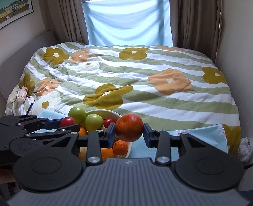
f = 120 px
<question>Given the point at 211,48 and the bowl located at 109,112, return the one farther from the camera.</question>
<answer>point at 211,48</answer>
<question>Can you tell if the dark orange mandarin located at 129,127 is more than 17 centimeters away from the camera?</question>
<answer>no</answer>
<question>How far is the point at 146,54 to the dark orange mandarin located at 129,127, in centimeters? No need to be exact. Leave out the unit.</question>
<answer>97</answer>
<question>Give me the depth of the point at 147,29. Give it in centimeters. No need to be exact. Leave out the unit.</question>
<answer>128</answer>
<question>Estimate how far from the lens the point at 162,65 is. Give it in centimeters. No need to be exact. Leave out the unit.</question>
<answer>87</answer>
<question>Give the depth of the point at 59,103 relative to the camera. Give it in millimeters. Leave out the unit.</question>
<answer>719</answer>
